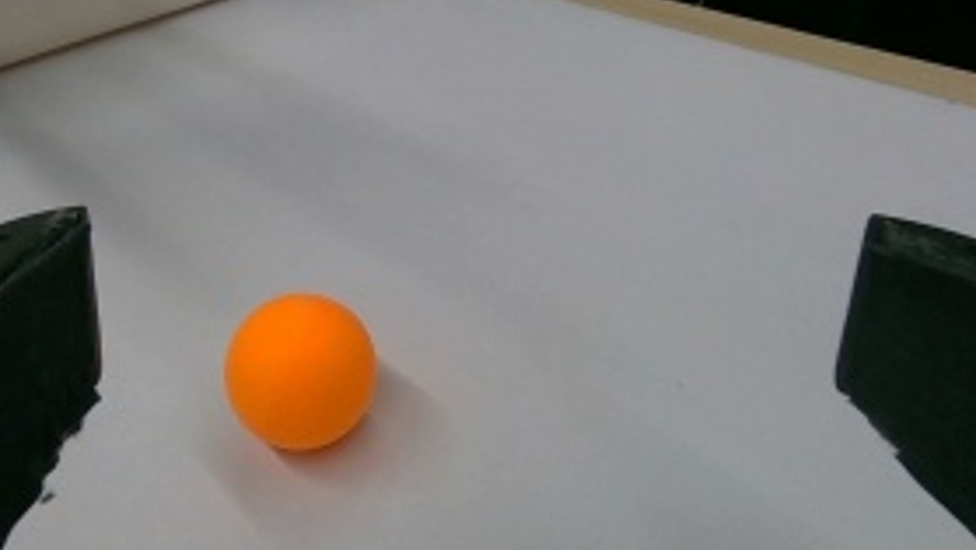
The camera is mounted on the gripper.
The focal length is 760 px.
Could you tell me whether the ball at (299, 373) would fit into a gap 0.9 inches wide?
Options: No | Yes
No
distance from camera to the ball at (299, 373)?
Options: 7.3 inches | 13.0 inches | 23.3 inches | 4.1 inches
7.3 inches
